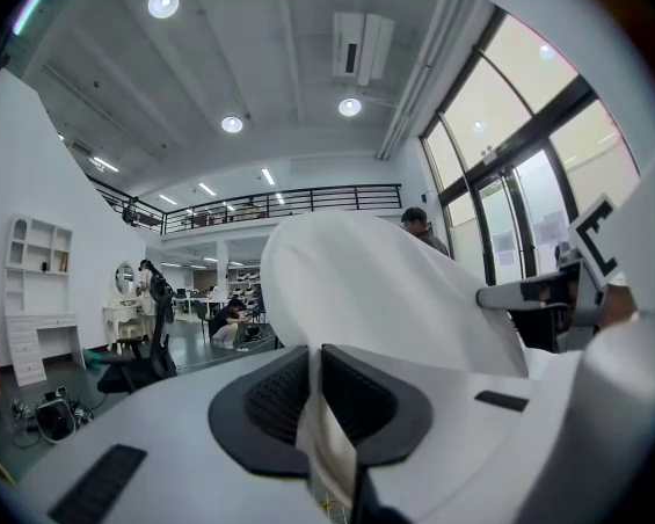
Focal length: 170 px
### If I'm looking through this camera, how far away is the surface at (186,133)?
3.34m.

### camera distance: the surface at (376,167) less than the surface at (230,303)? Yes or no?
No.

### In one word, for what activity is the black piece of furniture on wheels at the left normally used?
Sitting

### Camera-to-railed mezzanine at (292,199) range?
4.54m.

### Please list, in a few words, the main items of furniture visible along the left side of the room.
White desk with shelves, white vanity table with mirror, black office chair

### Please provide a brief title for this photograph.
Gripper Holding White Fabric in a Workspace

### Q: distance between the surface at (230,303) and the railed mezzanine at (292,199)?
3.15m.

